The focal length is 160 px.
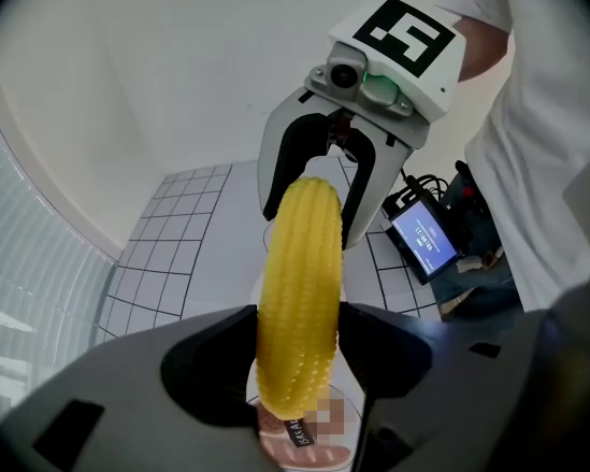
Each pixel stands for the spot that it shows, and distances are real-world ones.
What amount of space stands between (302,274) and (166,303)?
26.1cm

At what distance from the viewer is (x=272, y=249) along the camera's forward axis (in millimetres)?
93

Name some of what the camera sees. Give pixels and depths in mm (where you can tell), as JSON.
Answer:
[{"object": "small lit screen", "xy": [421, 238]}, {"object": "cob", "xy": [298, 300], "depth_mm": 77}]

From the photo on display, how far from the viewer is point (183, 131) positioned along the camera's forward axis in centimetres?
31.9

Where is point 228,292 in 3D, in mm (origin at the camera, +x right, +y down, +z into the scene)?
(-97, 84, 221)

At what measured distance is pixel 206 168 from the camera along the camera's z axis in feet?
1.350

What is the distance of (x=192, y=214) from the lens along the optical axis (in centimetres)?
31.3

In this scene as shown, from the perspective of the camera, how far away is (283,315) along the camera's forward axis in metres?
0.075

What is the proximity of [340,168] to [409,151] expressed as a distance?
0.306 metres

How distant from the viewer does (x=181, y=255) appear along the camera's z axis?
0.846 feet

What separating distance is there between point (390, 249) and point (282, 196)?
0.215m

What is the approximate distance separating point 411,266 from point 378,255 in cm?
5.5

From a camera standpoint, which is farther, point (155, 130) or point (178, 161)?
point (178, 161)

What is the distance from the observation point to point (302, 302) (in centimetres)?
7.6

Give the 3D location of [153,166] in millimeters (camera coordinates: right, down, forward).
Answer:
(-409, -197, 353)

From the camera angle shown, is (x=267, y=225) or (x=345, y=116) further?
(x=267, y=225)

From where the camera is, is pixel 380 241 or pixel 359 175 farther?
pixel 380 241

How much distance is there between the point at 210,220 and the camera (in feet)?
0.983
